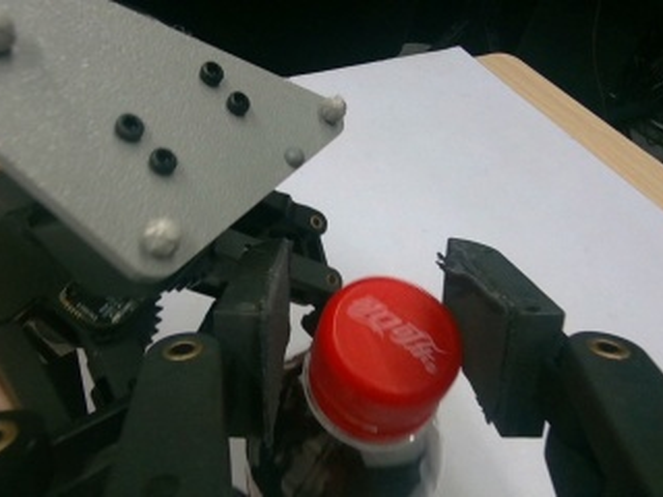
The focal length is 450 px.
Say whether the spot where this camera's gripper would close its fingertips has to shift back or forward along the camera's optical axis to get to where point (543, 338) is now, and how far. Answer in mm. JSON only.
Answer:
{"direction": "back", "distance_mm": 24}

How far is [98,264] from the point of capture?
0.09m

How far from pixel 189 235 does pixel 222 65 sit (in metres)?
0.03

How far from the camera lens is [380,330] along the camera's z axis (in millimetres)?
103

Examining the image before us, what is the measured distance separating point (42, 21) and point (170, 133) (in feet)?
0.07

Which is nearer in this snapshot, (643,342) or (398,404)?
(398,404)

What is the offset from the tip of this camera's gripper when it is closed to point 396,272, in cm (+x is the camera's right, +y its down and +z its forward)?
(4.2, 1.2, 23.2)

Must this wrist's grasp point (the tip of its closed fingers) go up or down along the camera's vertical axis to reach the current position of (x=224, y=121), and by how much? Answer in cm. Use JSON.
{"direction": "up", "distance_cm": 2.6}

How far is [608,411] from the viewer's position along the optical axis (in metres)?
0.07

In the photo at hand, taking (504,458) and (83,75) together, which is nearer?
(83,75)

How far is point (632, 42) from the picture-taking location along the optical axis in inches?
54.24

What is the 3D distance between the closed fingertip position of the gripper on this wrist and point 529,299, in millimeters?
39

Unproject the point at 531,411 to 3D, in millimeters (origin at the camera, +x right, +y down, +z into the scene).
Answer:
(42, 34, 94)

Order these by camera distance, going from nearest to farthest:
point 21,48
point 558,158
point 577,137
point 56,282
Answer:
point 21,48
point 56,282
point 558,158
point 577,137

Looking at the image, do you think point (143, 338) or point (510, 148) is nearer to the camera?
point (143, 338)

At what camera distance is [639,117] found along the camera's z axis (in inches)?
65.05

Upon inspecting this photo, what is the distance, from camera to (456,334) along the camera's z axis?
0.11 metres

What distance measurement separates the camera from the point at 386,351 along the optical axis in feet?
0.33

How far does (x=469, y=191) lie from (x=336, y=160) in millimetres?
124

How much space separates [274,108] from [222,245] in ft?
0.19

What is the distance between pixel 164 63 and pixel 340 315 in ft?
0.20

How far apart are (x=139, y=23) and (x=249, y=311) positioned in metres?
0.05

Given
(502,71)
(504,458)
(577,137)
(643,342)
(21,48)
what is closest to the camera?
(21,48)

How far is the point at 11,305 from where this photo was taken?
81mm

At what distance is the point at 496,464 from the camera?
0.26 m

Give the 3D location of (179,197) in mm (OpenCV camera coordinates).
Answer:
(-22, -7, 64)

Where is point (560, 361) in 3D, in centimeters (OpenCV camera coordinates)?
(4.4, 2.2, 8.7)
